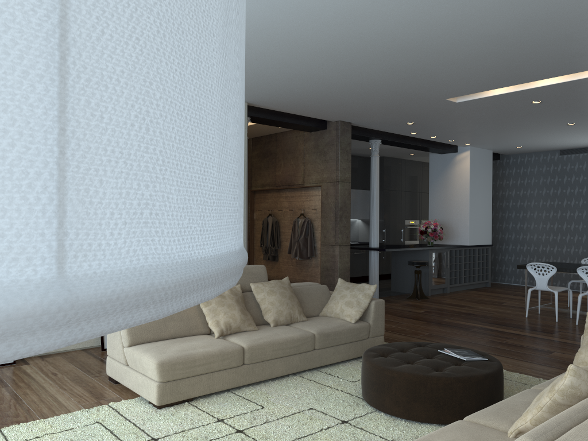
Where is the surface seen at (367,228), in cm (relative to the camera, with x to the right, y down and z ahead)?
(183, 19, 1263)

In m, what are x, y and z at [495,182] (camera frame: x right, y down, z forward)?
(4.76, -0.90, 12.05)

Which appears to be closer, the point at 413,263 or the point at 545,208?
the point at 413,263

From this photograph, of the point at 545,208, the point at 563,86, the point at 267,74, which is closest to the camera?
the point at 267,74

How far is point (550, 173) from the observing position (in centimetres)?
1109

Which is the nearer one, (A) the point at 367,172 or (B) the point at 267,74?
(B) the point at 267,74

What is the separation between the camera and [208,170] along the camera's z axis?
204mm

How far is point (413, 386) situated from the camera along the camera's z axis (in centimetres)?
348

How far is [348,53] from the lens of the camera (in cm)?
485

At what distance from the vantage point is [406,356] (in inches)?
155

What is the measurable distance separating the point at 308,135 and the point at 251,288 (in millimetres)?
4239

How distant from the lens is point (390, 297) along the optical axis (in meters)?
9.45

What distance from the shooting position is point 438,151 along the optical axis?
10.6 meters

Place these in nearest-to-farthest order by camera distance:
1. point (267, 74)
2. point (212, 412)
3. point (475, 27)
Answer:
point (212, 412), point (475, 27), point (267, 74)

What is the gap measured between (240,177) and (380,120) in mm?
8029

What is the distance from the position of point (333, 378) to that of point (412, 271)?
5.88 m

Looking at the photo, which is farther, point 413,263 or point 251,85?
point 413,263

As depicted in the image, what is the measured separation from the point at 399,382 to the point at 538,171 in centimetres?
932

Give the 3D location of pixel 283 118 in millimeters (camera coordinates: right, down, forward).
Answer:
(-160, -1532, 7652)

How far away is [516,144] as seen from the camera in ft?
33.9

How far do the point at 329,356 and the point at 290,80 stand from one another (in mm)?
3060

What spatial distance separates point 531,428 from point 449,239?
8.88 m

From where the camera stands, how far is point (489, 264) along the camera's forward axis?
11195mm
